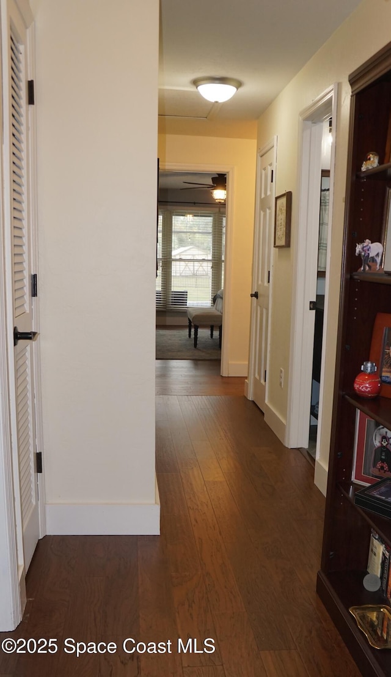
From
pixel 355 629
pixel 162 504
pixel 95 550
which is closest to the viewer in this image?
pixel 355 629

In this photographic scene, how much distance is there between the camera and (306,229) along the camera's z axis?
12.2ft

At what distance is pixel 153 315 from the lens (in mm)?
2525

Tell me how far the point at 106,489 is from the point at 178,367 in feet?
13.5

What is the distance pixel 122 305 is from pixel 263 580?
4.19ft

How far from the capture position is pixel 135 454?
2607 millimetres

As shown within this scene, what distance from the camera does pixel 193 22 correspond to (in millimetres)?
3053

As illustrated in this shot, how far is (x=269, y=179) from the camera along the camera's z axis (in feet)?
15.1

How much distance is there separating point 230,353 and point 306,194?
109 inches

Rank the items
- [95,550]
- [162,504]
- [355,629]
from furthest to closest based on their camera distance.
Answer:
1. [162,504]
2. [95,550]
3. [355,629]

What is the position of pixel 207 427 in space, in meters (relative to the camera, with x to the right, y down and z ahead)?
(0.09, 0.68, 4.35)

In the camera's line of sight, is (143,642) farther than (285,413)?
No

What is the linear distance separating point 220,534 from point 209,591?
458mm

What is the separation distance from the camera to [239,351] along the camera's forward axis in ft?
20.5

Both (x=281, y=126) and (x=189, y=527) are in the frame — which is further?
(x=281, y=126)

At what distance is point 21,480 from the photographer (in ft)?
7.22

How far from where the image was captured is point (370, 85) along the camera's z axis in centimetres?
180

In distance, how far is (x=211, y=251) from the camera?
11047 millimetres

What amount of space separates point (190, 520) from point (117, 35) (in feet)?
7.17

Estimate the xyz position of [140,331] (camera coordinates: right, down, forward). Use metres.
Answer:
(-0.25, -0.03, 2.54)

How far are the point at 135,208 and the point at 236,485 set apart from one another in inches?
65.5

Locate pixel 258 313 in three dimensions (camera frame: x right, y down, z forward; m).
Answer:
(0.55, -0.22, 4.97)

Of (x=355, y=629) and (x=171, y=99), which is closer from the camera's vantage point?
(x=355, y=629)
